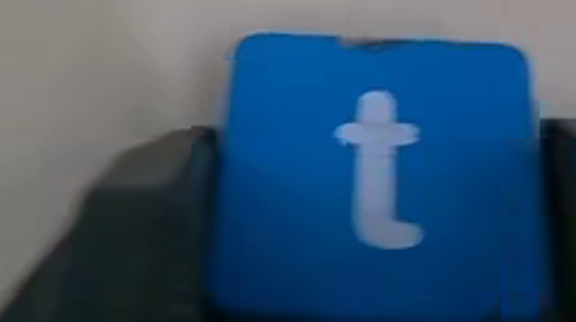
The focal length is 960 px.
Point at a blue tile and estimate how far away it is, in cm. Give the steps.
Position in the image: (376, 180)
Opposite edges: (217, 186), (541, 200)
Span in pixels = sqrt((541 - 217)^2 + (200 - 186)^2) = 324 px
Physical span ≈ 3.2 cm
Depth = focal length * physical span / span in pixels = 960 * 3.2 / 324 = 9.5 cm
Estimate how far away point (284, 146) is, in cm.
9.9
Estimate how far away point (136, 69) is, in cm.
11.7
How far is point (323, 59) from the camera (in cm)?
10.7
